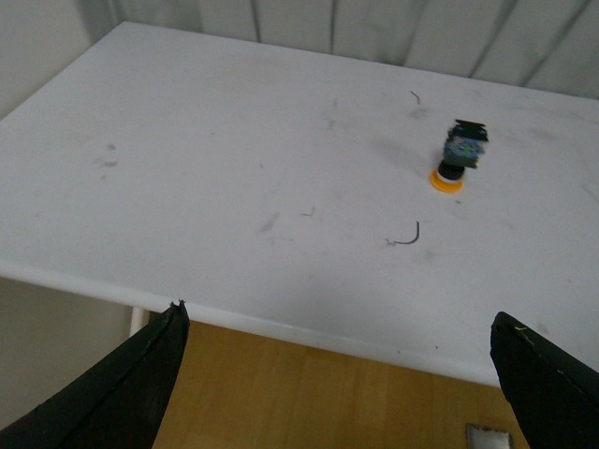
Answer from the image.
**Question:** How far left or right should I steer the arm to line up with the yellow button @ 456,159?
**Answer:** Right: 0.159 meters.

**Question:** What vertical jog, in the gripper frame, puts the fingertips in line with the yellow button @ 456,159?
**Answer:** Down: 0.065 meters.

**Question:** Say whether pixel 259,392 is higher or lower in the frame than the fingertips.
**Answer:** Lower.

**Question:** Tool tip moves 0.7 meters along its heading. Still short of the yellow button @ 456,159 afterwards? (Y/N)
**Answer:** N.

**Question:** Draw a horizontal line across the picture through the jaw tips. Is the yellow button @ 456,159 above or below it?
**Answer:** Above.

